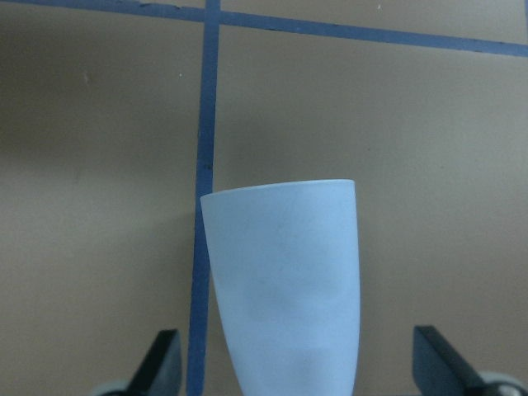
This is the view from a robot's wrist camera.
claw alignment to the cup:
left 3 millimeters; up 17 millimeters
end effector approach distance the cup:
11 millimeters
